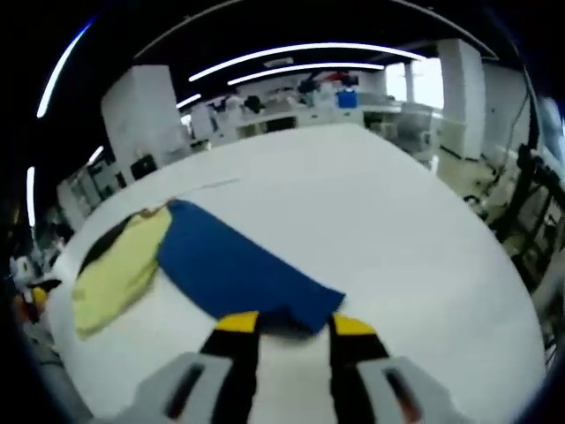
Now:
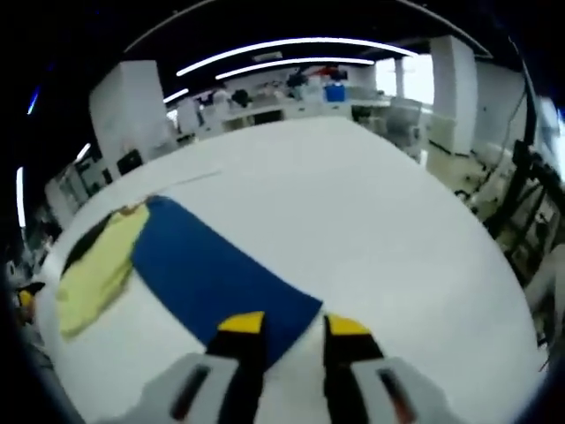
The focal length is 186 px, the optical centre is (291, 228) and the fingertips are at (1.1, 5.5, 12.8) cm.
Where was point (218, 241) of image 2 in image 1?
[244, 242]
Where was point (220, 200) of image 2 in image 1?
[242, 205]
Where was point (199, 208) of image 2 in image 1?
[222, 212]
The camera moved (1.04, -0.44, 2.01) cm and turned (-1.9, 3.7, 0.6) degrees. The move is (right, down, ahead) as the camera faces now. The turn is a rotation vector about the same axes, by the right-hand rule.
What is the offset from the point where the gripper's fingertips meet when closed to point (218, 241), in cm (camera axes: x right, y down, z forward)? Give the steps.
Match in image 1: (244, 242)
Lens distortion: too large to triangulate
Depth by eye ≈ 21.4 cm
Right of the camera ≈ -8.9 cm
Down from the camera ≈ 1.6 cm
From the fingertips = (right, down, depth) - fingertips = (-8.9, 1.6, 21.4) - (1.1, 5.5, 12.8) = (-10.0, -3.9, 8.6) cm
Is that point where the fingertips would close? no
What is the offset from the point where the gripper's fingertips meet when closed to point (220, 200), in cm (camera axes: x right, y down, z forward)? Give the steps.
Match in image 1: (242, 205)
Lens distortion: small
Corrected for the turn = (242, 205) rotated by (1.9, -3.7, -0.6) degrees = (228, 199)
Parallax in x = 228 - 220 = 8 px, too small to triangulate
Depth by eye ≈ 29.7 cm
Right of the camera ≈ -12.1 cm
Down from the camera ≈ -4.7 cm
From the fingertips = (right, down, depth) - fingertips = (-12.1, -4.7, 29.7) - (1.1, 5.5, 12.8) = (-13.2, -10.2, 16.9) cm
Is that point where the fingertips would close? no
